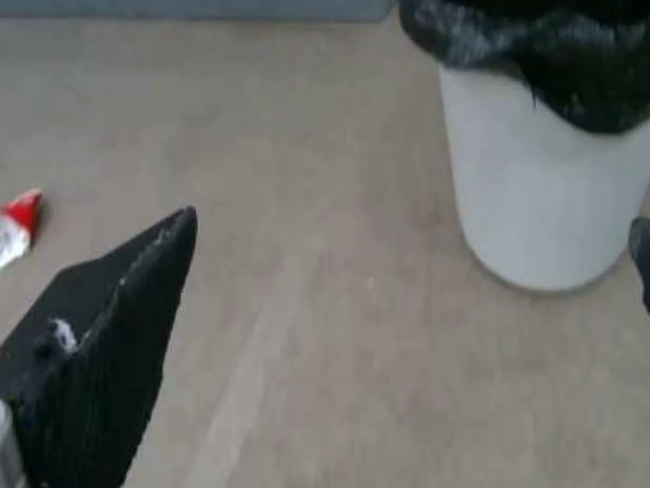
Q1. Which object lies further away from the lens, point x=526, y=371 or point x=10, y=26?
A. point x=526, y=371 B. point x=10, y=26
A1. B

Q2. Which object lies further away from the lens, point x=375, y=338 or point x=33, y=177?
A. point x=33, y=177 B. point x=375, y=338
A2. A

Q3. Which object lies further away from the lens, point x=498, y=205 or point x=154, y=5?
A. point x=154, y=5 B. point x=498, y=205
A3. A

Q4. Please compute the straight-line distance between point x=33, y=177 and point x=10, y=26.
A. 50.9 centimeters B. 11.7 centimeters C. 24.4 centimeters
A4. A

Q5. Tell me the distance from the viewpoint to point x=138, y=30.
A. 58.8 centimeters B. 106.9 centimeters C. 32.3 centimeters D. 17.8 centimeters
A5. B

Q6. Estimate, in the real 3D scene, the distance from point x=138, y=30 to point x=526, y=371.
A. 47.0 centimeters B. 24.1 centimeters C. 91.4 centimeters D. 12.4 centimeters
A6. C

